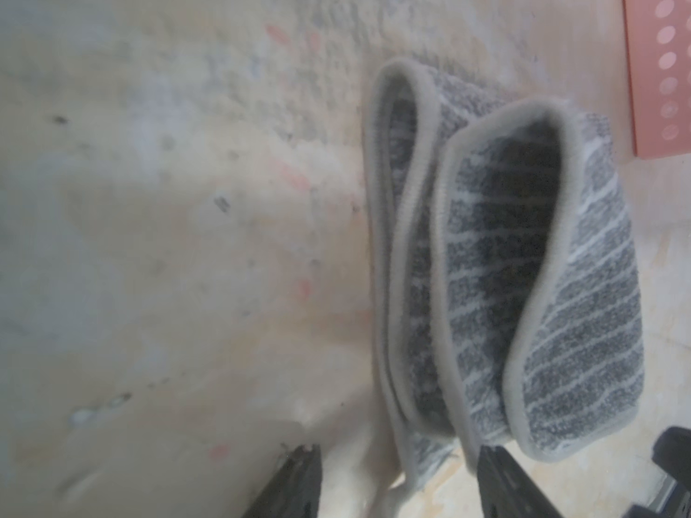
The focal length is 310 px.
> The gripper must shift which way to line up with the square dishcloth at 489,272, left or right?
Right.
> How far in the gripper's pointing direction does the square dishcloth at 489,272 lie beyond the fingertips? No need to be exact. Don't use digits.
Twenty-six millimetres.
